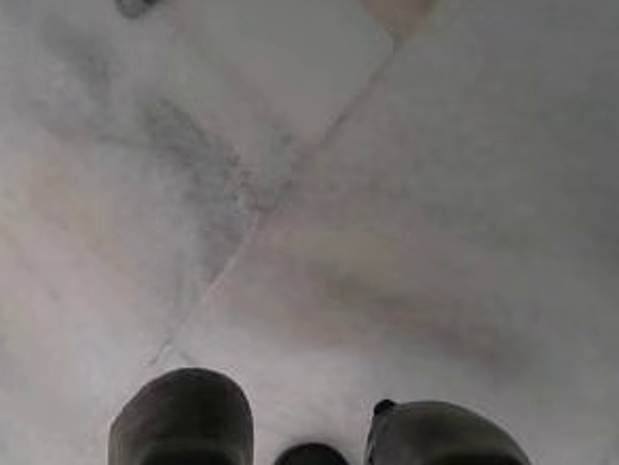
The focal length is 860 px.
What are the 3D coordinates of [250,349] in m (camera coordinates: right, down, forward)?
(-0.046, 0.091, 0.665)

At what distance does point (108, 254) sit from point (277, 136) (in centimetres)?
16.1

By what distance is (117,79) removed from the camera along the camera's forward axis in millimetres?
693

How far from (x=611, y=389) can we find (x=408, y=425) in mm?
647

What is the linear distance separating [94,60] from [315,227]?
219 mm

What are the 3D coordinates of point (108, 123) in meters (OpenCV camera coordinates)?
(-0.158, -0.084, 0.685)

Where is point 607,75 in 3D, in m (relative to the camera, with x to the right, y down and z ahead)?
(0.234, -0.122, 0.733)

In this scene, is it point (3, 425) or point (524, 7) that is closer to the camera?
point (3, 425)

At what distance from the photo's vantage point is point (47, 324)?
2.135 ft

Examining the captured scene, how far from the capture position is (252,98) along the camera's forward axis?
701 millimetres

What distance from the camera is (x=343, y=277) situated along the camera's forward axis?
682 mm

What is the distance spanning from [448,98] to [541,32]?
93 millimetres

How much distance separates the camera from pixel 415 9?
2.392ft

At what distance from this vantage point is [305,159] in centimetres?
69.5

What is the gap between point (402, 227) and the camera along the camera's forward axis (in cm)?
69.4

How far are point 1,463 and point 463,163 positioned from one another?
1.398 ft

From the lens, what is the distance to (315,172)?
694mm

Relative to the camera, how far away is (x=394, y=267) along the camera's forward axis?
68.8 cm

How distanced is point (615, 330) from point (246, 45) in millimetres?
365
